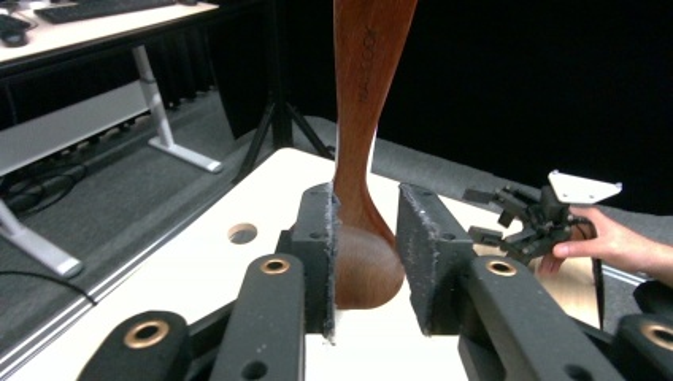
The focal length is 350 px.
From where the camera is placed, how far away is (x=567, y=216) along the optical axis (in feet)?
1.37

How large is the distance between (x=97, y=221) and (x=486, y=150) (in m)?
1.67

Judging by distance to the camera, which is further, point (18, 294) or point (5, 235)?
point (5, 235)

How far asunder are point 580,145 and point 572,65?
303mm

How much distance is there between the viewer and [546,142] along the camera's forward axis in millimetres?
1301

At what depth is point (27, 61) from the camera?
822 mm

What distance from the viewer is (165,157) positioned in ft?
6.02

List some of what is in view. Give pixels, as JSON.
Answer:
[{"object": "brown wooden spoon", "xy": [367, 118]}]

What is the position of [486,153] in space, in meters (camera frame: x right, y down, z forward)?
(0.621, -0.156, 1.425)

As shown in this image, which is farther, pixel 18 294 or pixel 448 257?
pixel 18 294

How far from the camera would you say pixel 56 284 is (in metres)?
1.22

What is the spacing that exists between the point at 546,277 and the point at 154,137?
2.05m

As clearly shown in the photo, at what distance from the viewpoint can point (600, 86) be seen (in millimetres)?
1129

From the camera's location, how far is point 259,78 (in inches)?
63.29

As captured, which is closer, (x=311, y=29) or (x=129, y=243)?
(x=129, y=243)

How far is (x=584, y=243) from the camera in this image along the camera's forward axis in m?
0.42

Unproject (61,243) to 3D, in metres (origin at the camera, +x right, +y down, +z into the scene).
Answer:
(-1.098, 0.210, 1.360)

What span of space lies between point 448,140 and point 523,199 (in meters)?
1.02
